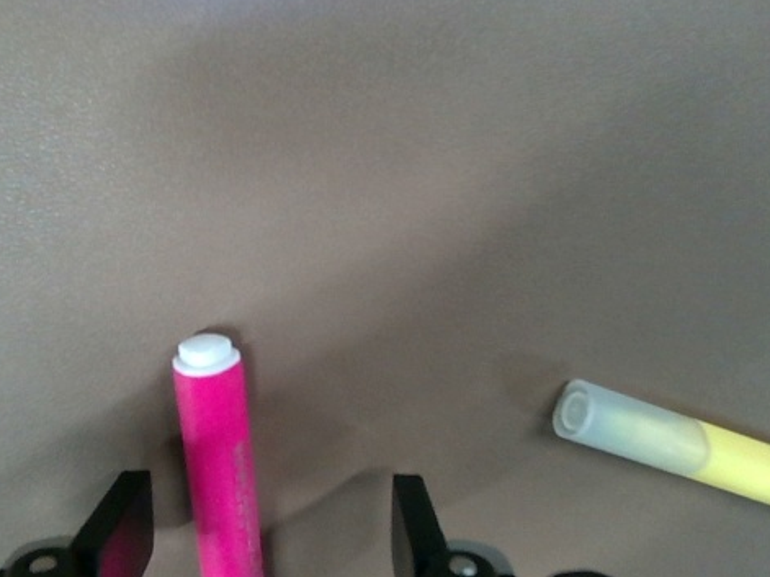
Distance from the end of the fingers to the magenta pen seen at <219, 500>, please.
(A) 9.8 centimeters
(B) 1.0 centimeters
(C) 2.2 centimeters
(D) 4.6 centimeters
C
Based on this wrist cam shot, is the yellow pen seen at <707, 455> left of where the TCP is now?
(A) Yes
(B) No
B
